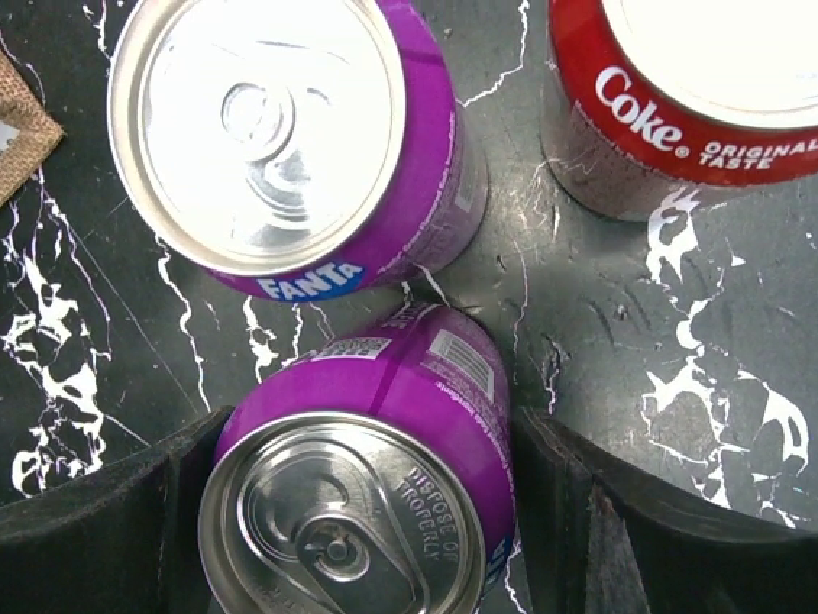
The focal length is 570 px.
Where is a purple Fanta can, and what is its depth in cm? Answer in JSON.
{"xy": [358, 510], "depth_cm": 10.0}
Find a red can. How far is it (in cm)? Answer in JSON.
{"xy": [728, 97], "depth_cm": 8.0}
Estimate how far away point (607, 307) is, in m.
0.20
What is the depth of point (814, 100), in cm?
7.8
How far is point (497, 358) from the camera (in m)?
0.18
